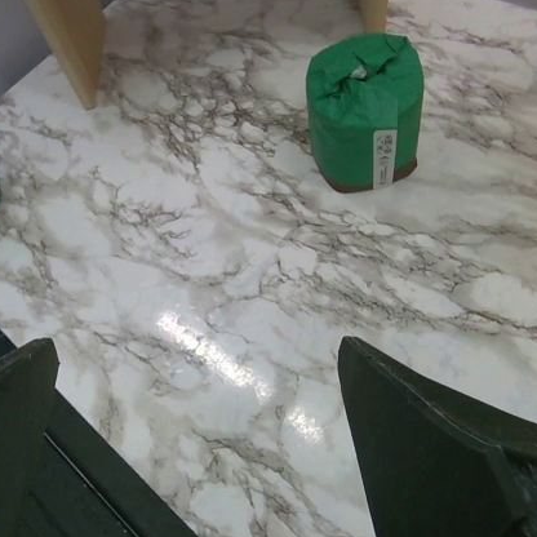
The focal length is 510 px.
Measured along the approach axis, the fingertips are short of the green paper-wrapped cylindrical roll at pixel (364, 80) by 34.5 centimeters.
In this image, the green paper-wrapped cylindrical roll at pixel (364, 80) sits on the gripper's right.
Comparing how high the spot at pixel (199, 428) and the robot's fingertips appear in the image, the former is lower.
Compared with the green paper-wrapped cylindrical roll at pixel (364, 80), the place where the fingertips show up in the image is lower.
